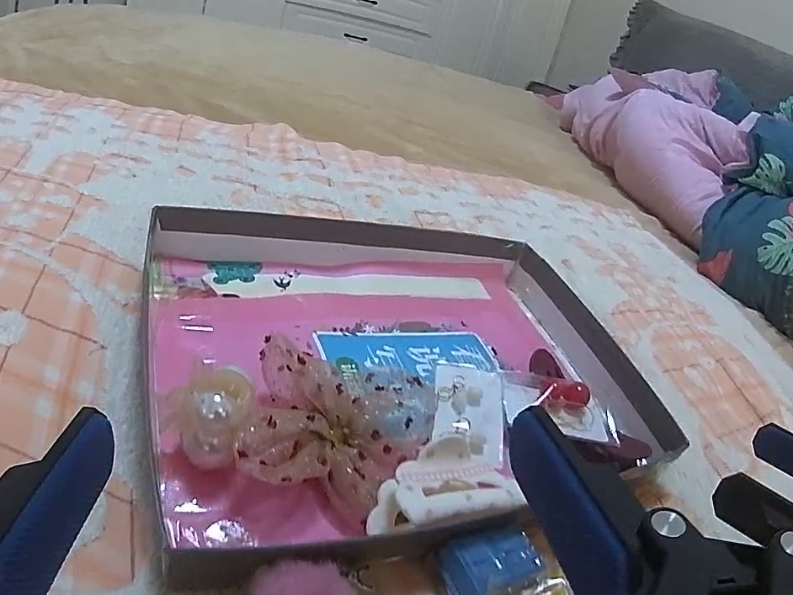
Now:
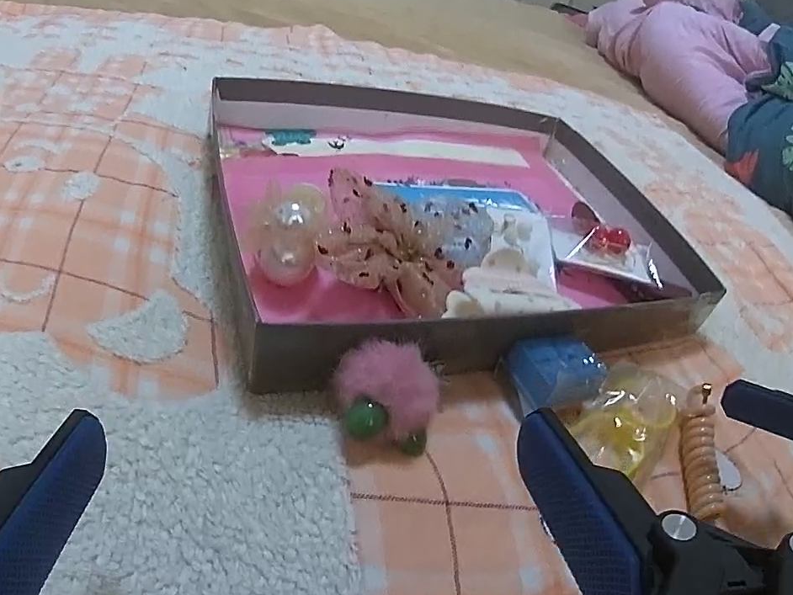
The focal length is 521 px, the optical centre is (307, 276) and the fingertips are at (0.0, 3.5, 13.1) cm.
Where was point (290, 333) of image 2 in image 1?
[201, 556]
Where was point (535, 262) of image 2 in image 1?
[482, 438]
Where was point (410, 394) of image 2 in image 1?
out of view
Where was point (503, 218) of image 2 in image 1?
[453, 380]
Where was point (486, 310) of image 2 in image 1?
[415, 520]
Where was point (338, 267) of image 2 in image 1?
[260, 468]
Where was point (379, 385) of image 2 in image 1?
out of view
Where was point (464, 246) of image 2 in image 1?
[404, 425]
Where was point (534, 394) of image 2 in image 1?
out of view
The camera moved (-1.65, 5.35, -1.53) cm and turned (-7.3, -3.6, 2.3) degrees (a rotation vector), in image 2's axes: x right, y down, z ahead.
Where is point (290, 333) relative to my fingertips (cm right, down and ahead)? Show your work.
In image 1: (201, 556)
Lens distortion: too large to triangulate
Depth ≈ 17.8 cm
Right of the camera = (x - centre x) * depth / focal length = (290 - 307) * 17.8 / 521 = -0.6 cm
Down from the camera = (y - centre y) * depth / focal length = (333 - 276) * 17.8 / 521 = 1.9 cm
From the fingertips = (right, down, depth) - fingertips = (-0.6, 1.9, 17.8) - (0.0, 3.5, 13.1) = (-0.6, -1.6, 4.7) cm
If I closed now, would that point be between the fingertips? no
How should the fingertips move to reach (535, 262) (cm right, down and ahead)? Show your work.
In image 1: (482, 438)
Lens distortion: too large to triangulate
Depth ≈ 27.1 cm
Right of the camera ≈ 12.7 cm
Down from the camera ≈ -0.8 cm
From the fingertips = (right, down, depth) - fingertips = (12.7, -0.8, 27.1) - (0.0, 3.5, 13.1) = (12.7, -4.3, 14.0) cm
If I closed now, would that point be between the fingertips? no
